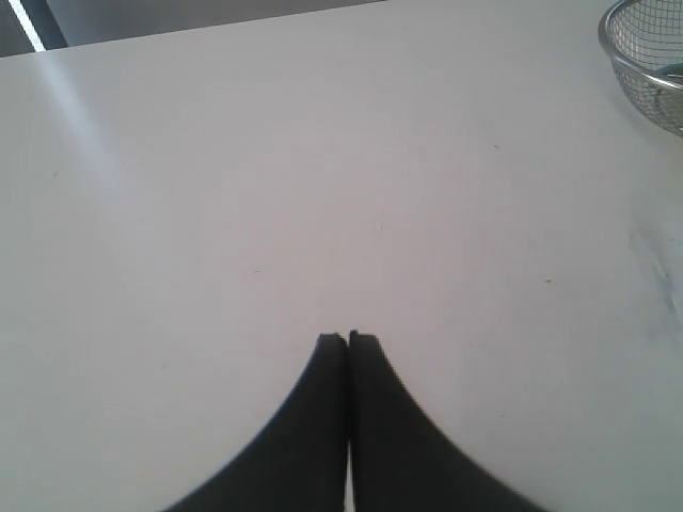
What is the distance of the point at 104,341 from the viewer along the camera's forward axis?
1.003 feet

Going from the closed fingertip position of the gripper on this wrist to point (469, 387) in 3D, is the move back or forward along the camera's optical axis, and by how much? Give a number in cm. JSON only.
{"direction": "forward", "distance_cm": 13.9}

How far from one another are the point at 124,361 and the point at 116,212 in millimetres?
145

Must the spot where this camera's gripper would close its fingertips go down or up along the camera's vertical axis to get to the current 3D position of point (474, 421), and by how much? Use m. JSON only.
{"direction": "down", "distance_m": 0.056}

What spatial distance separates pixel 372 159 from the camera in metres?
0.415

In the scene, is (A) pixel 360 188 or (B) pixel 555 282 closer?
(B) pixel 555 282

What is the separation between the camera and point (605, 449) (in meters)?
0.230

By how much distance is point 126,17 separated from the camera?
1054 mm

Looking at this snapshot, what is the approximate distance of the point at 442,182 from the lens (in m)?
0.382

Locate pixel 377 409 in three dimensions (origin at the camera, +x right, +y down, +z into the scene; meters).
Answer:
(0.006, 0.028, 0.084)

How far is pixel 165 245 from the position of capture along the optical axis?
1.191ft

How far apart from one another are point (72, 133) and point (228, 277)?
280 mm

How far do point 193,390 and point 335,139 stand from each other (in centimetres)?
24.6

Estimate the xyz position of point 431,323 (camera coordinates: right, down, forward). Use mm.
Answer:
(50, 50, 289)

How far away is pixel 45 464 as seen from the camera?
0.252 metres

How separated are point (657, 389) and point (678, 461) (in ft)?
0.112

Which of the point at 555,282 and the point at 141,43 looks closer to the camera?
the point at 555,282

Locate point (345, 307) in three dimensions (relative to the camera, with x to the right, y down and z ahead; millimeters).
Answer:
(3, 44, 304)

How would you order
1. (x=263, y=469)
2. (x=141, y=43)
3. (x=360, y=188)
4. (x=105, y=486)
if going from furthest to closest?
(x=141, y=43) > (x=360, y=188) > (x=105, y=486) > (x=263, y=469)

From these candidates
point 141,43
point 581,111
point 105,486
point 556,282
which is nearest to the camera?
point 105,486

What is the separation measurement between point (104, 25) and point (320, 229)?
948 millimetres

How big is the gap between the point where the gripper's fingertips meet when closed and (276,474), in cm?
5.4

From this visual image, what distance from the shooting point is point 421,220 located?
35.4cm

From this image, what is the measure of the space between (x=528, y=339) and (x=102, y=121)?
0.442 m

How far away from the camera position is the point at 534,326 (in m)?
0.281

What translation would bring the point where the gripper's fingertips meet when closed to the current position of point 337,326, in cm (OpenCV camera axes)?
(-0.3, 2.1, 17.4)

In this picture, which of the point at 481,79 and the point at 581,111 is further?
the point at 481,79
